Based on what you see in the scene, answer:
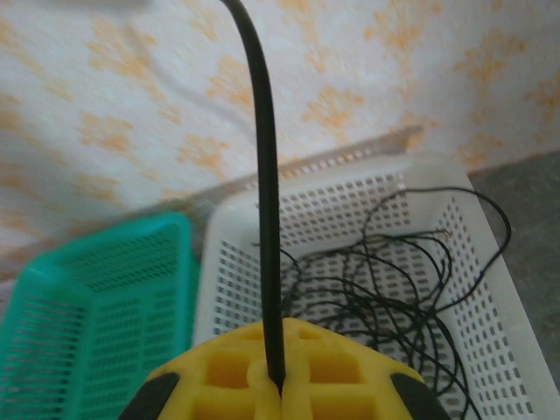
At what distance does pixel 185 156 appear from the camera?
369 mm

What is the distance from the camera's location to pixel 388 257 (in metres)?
0.389

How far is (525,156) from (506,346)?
0.264 metres

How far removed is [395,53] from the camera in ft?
0.943

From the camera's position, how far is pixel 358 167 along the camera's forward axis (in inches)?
13.88

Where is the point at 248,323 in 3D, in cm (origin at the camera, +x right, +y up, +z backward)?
(-3.8, -12.4, -36.6)

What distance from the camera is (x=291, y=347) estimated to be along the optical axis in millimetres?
73

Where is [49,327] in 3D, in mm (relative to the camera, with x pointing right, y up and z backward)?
(-309, -159, -447)

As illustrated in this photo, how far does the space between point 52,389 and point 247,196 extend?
350 mm

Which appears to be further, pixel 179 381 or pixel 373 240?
pixel 373 240

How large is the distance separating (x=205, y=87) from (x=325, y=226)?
20.5 centimetres

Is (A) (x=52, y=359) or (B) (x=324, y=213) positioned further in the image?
(A) (x=52, y=359)

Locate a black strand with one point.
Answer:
(265, 175)

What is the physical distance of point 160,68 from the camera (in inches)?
11.08

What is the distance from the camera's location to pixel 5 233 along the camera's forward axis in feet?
1.496

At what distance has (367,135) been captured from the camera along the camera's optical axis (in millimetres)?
364

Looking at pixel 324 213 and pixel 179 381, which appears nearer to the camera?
pixel 179 381

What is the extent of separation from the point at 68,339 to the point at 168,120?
349 mm
